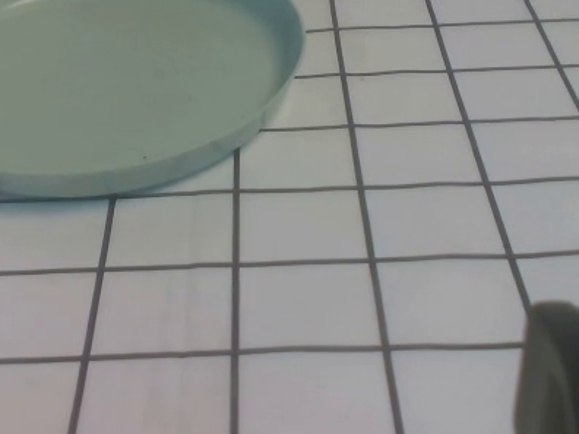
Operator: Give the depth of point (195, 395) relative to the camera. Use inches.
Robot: 11.2 in
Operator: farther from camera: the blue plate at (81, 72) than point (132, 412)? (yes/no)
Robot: yes
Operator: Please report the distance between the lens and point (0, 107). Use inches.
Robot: 16.0 in
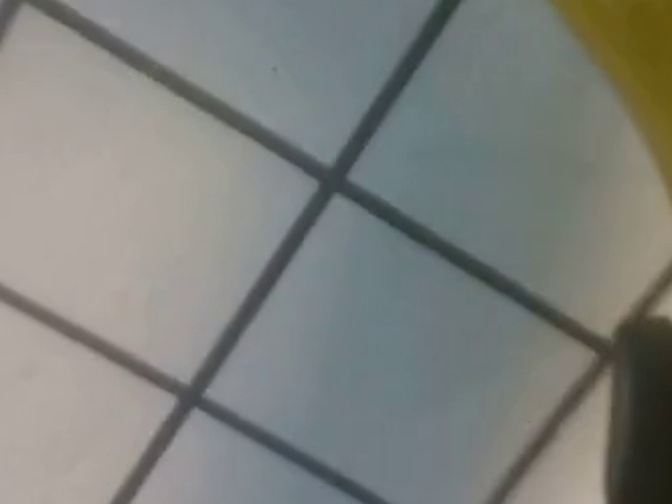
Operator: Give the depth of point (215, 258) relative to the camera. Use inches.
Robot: 7.7 in
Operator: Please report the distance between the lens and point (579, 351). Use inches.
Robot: 7.8 in
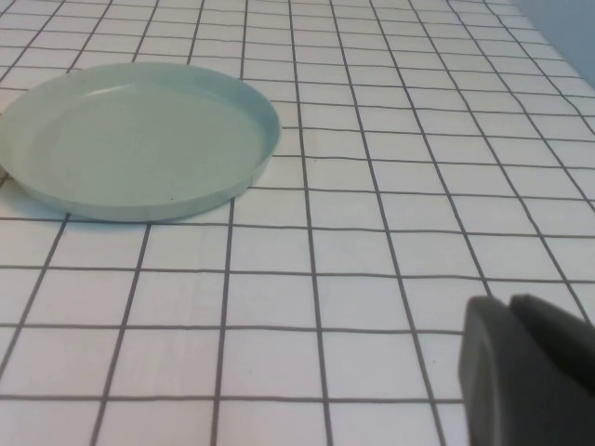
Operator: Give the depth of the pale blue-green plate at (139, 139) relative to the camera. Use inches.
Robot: 16.7 in
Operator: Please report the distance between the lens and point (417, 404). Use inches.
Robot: 10.5 in
